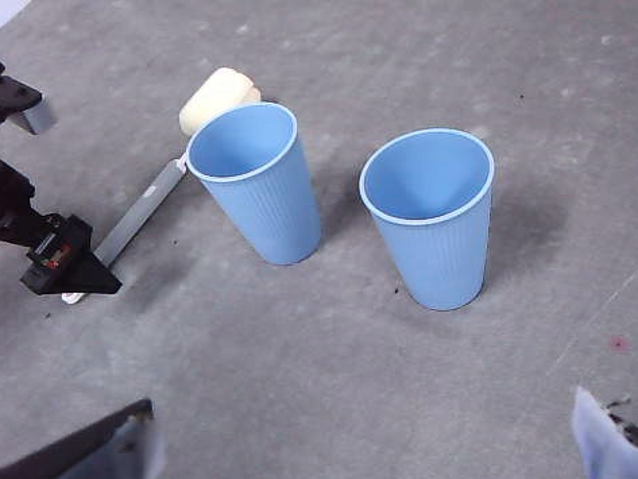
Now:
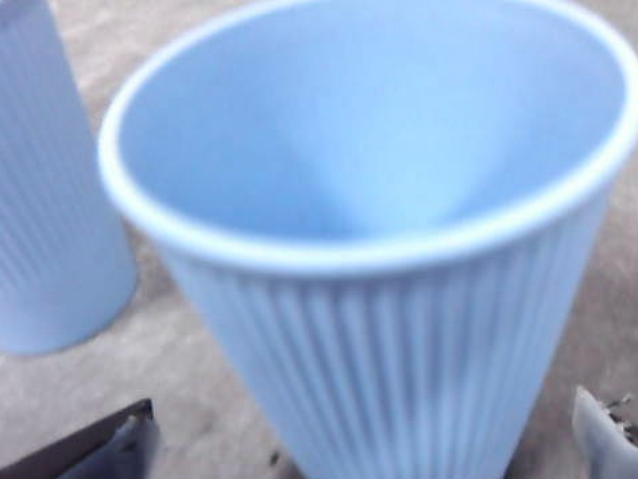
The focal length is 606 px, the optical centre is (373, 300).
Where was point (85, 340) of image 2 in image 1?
[308, 256]
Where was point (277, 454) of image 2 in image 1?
[397, 289]
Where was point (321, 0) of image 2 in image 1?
[406, 137]
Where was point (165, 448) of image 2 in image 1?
[354, 292]
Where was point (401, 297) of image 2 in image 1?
[438, 227]
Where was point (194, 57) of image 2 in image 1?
[374, 163]
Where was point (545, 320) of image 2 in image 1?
[475, 229]
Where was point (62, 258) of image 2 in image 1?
[304, 222]
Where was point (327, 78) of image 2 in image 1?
[409, 158]
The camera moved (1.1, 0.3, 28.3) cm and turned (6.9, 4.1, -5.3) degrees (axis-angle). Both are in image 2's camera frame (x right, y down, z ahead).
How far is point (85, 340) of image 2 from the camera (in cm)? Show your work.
Same point in image 1: (308, 256)
Lens distortion: small
Without the rotation = (308, 256) rotated by (-6.9, -4.1, 5.3) degrees = (265, 321)
Disparity in x = 265 − 85 = 180 px
Pixels from centre = 265 − 373 = -108 px
Depth = (focal length × move right − pixels from centre × move ahead) / disparity = (606 × 1.1 − (-108) × 28.3) / 180 = (666.6 − (-3056.4)) / 180 = 3723 / 180 = 20.7 cm
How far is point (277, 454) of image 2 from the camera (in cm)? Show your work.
Same point in image 1: (397, 289)
Lens distortion: small
Without the rotation = (397, 289) rotated by (-6.9, -4.1, 5.3) degrees = (351, 362)
Disparity in y = 362 − 454 = -92 px
Pixels from centre = 362 − 300 = 62 px
Depth = (focal length × move down − pixels from centre × move ahead) / disparity = (606 × 0.3 − 62 × 28.3) / (-92) = (181.8 − 1754.6) / (-92) = -1572.8 / (-92) = 17.1 cm
